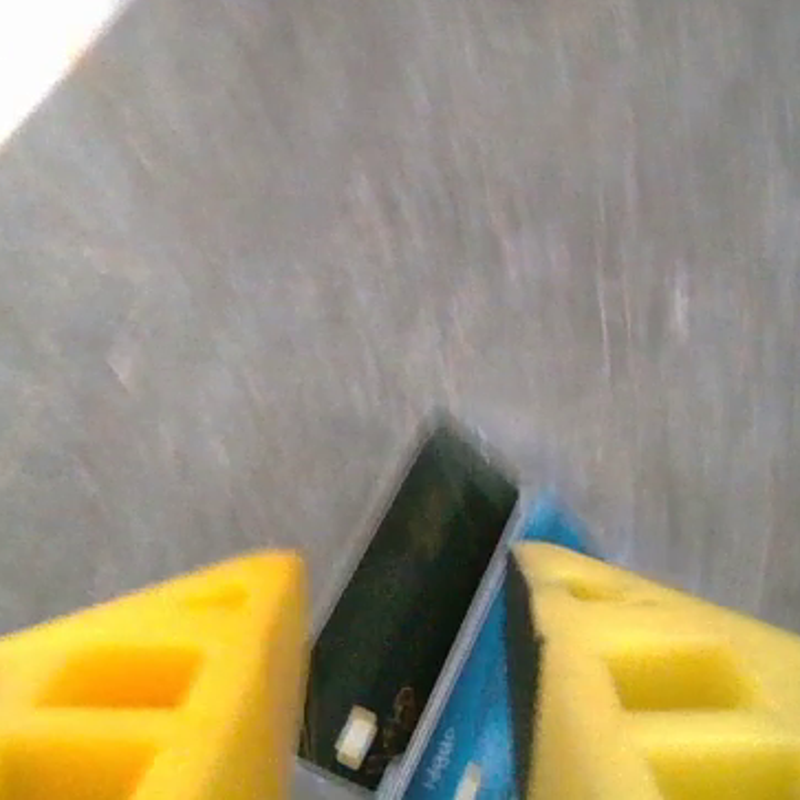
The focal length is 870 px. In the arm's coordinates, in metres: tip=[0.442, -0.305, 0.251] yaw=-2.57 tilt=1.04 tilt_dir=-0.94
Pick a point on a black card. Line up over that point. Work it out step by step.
Black card: pixel (388, 633)
Going straight down, the gripper lands at: (480, 737)
Offset right in the image ≈ -0.021 m
Offset up in the image ≈ 0.023 m
Image right, in the arm's axes = (cos(yaw), sin(yaw)) = (cos(-2.57), sin(-2.57)) = (-0.841, -0.541)
Image up, in the arm's axes = (-sin(yaw), cos(yaw)) = (0.541, -0.841)
Move = offset right × image right + offset up × image up = -0.021 × (-0.841, -0.541) + 0.023 × (0.541, -0.841) = (0.030, -0.008) m
Target = tip + move = (0.442, -0.305) + (0.030, -0.008) = (0.472, -0.313) m
Length of the move = √(0.030² + (-0.008)²) = 0.031 m
Already lined up (within 0.02 m)? 0.031 ≥ 0.02, so no
